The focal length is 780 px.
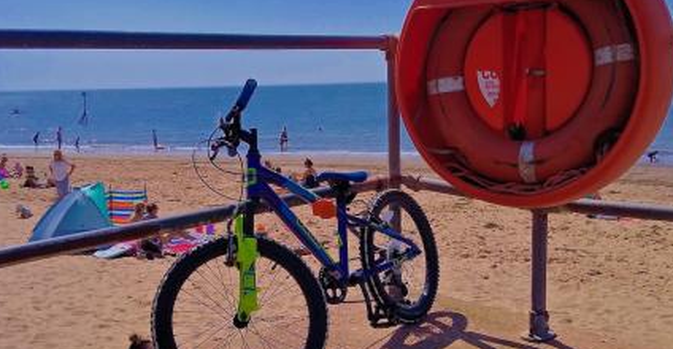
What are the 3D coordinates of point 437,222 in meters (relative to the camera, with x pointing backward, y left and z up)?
(-13.90, -1.79, -0.86)

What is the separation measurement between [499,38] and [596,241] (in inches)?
386

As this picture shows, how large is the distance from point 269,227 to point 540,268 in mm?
8082

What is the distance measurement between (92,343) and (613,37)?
6.12 meters

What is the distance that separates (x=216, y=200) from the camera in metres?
18.5

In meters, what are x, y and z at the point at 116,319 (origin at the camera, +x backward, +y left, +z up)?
(-8.14, 2.33, -1.54)

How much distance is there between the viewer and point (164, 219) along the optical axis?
2.74 m

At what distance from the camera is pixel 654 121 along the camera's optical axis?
8.12 feet

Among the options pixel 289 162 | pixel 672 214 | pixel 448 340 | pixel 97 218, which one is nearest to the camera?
pixel 672 214

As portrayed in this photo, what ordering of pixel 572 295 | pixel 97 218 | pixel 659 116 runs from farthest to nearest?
pixel 97 218 > pixel 572 295 > pixel 659 116

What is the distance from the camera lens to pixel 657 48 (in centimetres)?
241

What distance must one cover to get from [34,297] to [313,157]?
89.9ft

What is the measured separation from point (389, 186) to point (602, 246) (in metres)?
8.54

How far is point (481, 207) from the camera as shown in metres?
15.6

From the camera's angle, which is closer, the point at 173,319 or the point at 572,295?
the point at 173,319

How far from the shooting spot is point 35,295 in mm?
9111

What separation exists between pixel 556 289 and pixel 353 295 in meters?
5.15

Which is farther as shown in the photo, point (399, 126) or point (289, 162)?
point (289, 162)

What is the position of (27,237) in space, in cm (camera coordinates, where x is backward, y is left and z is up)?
(-1311, 528, -107)

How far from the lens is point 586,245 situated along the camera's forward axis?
11769 mm

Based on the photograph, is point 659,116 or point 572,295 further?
point 572,295

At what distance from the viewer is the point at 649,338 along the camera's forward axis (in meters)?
6.98

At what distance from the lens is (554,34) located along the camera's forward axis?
278cm
